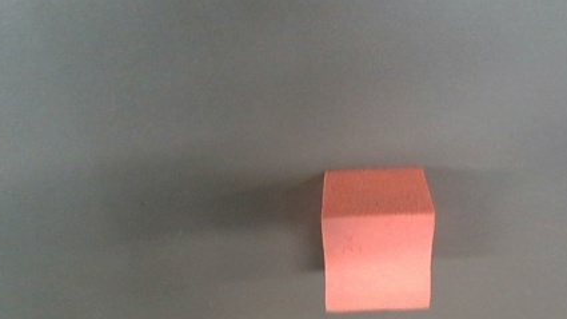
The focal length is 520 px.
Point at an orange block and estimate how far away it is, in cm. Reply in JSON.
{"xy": [378, 218], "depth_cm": 26.8}
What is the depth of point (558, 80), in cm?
28.6
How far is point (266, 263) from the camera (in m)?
0.347
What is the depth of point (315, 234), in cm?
33.6
